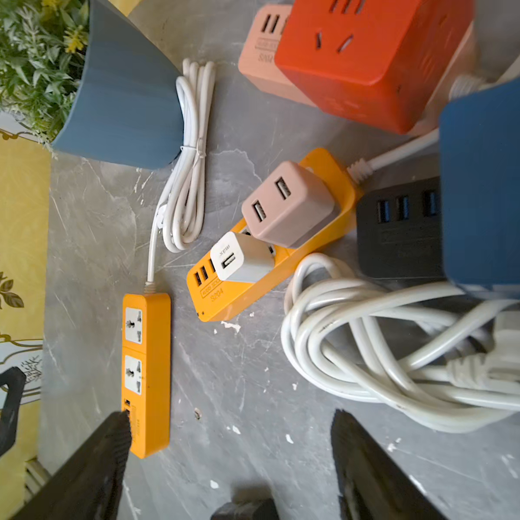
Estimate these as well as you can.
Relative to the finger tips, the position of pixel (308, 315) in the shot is higher.
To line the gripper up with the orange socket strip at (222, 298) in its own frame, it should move 0.2 cm left and 4.5 cm down.
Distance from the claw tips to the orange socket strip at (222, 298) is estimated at 14.6 cm.
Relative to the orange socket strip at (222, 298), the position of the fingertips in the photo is lower.
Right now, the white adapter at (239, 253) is 11.2 cm from the gripper tips.
